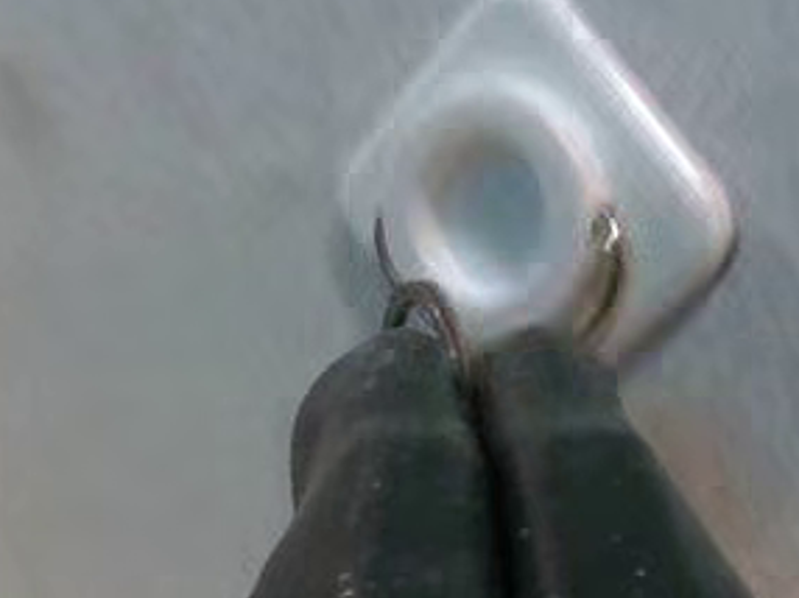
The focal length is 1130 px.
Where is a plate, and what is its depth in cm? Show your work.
Position in the image: (537, 171)
Opposite edges: (455, 311), (640, 84)
Apparent size = √((640 − 455)² + (311 − 84)²) = 293 px
Real size ≈ 3.3 cm
Depth = focal length × real size / apparent size = 1130 × 3.3 / 293 = 12.7 cm
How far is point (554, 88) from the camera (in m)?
0.121
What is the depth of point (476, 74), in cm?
12.9
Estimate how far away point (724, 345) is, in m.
0.118
